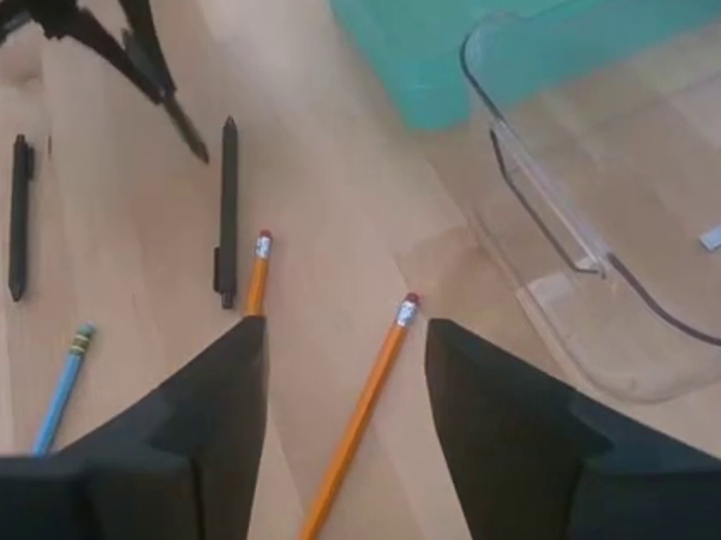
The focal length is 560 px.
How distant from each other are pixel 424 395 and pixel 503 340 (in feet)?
0.160

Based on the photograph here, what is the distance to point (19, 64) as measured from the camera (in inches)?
17.44

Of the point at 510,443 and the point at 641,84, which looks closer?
the point at 510,443

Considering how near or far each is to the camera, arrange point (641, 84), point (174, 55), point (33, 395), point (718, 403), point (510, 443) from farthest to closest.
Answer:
point (174, 55)
point (641, 84)
point (33, 395)
point (718, 403)
point (510, 443)

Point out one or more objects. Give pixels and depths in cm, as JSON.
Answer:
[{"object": "orange pencils", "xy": [258, 285], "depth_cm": 31.3}]

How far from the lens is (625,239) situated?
308 millimetres

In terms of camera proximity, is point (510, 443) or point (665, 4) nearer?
point (510, 443)

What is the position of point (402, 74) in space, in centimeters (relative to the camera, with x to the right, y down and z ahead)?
(2.3, -11.2, 31.9)

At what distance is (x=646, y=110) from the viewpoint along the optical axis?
0.346 metres

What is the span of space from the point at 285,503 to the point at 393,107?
25.0 centimetres

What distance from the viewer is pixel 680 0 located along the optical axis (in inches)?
13.37

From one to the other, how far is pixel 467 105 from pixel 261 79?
15.2 cm

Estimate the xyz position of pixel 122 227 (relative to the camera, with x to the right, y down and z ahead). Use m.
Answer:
(-0.156, -0.028, 0.348)

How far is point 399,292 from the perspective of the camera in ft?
1.006

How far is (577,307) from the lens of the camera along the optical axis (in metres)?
0.292

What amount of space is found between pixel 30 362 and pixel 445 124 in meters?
0.291

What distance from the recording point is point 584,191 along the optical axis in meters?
0.324

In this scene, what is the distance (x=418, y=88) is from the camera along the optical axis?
0.319m
